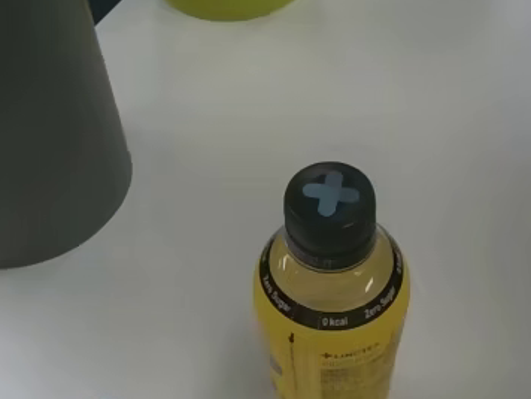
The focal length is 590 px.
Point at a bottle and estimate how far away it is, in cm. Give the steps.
Location: (333, 304)
Edge pixels: (261, 324), (409, 289)
Apparent size = sqrt((409 - 261)^2 + (324 - 289)^2) = 152 px
Physical size: about 5.8 cm
Depth = focal length * physical size / apparent size = 590 * 5.8 / 152 = 22.5 cm
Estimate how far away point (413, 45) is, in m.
0.552
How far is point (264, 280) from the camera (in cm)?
21.8
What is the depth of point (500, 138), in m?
0.486
